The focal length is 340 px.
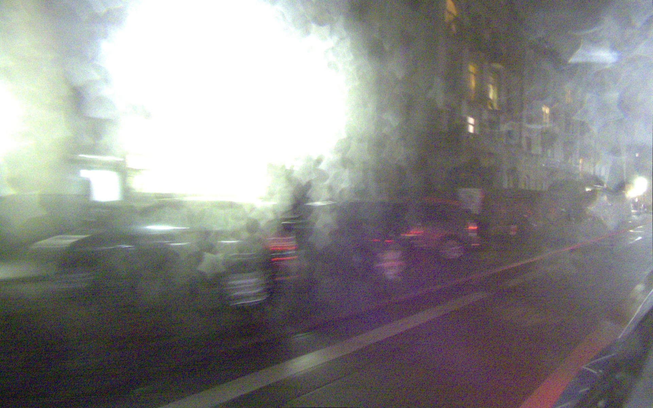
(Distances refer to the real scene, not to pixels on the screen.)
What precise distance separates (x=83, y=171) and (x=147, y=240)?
35.1ft

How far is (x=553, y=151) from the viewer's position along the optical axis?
3810cm

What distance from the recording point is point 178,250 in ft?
15.1

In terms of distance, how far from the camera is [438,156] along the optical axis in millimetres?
21038

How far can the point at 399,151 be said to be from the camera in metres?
19.3

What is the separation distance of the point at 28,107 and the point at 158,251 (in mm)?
8386

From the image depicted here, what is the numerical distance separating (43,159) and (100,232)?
7906mm

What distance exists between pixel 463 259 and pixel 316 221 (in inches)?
164

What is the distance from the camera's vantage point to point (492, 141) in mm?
22562

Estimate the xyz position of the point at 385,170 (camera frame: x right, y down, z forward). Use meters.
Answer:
(3.47, -1.57, 18.53)

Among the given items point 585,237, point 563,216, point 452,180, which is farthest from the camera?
point 563,216

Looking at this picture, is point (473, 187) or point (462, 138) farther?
point (462, 138)

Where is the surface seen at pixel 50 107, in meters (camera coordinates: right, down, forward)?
(-8.54, -2.80, 10.60)

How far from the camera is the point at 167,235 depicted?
4.60 m

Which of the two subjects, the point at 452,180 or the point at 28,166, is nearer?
the point at 28,166

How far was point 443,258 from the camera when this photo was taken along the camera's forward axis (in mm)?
8602

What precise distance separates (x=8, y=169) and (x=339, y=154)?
48.3ft

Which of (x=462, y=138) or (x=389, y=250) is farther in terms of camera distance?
(x=462, y=138)

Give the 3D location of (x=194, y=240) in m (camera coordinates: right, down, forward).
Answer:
(-1.73, 0.53, 4.58)

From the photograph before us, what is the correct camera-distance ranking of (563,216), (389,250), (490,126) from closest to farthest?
1. (389,250)
2. (563,216)
3. (490,126)

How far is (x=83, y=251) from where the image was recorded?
4821mm

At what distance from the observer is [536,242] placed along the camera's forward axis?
11648mm

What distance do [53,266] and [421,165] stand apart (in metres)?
19.1
